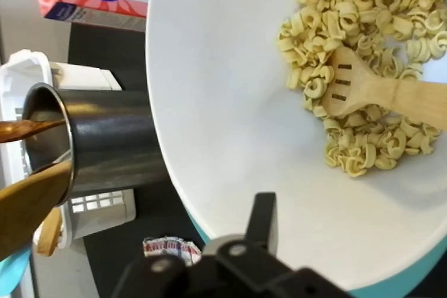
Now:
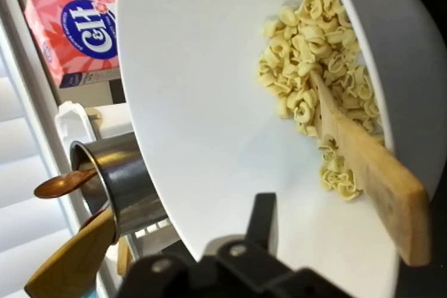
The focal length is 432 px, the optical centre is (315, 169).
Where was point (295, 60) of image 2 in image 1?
[323, 35]
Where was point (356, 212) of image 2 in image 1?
[362, 190]
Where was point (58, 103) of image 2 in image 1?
[2, 54]
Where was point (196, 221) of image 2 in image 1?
[193, 172]
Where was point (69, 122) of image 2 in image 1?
[16, 76]
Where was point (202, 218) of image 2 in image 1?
[199, 170]
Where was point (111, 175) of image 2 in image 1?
[79, 126]
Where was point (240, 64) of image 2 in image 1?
[265, 26]
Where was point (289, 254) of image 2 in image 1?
[290, 219]
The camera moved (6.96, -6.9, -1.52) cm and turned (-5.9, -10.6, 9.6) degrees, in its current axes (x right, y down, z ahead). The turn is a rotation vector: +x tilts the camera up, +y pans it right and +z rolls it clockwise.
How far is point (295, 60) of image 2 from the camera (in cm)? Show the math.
Same point in image 1: (323, 35)
Lens distortion: small
With the camera's turn undone = (323, 35) rotated by (5.9, 10.6, -9.6) degrees = (378, -24)
Disparity in y = -24 - 60 = -84 px
Pixels from centre = -24 - 169 = -193 px
Depth = (focal length × move down - pixels from centre × move ahead) / disparity = (432 × (-6.9) - (-193) × (-1.52)) / (-84) = (-2980.8 - 293.36) / (-84) = -3274.16 / (-84) = 39.0 cm
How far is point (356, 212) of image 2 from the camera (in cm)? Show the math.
Same point in image 1: (362, 190)
Lens distortion: small
With the camera's turn undone = (362, 190) rotated by (5.9, 10.6, -9.6) degrees = (445, 130)
Disparity in x = 445 - 356 = 89 px
Pixels from centre = 445 - 315 = 130 px
Depth = (focal length × move right - pixels from centre × move ahead) / disparity = (432 × 6.96 - 130 × (-1.52)) / 89 = (3006.72 - (-197.6)) / 89 = 3204.32 / 89 = 36.0 cm
